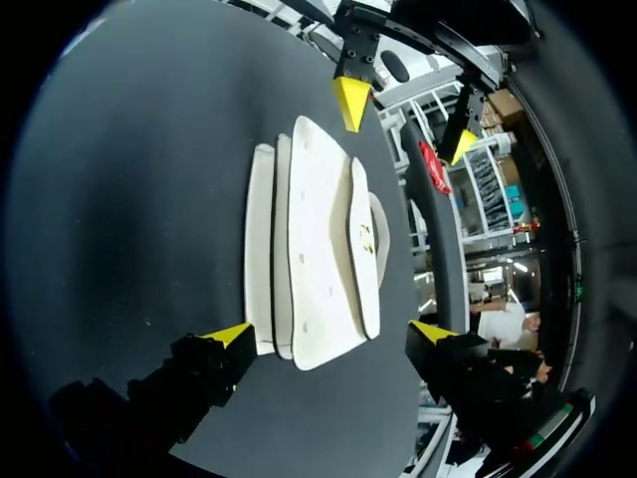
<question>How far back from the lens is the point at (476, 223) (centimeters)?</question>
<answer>about 235.2 centimeters</answer>
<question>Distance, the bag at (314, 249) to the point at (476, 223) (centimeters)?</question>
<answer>about 299.2 centimeters</answer>
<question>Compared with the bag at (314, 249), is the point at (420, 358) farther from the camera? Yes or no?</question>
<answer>no</answer>
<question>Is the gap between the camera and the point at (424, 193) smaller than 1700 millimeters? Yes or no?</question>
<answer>yes</answer>
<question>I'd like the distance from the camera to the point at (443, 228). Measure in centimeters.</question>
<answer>about 92.4 centimeters</answer>
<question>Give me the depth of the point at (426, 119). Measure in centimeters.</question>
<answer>about 266.8 centimeters</answer>
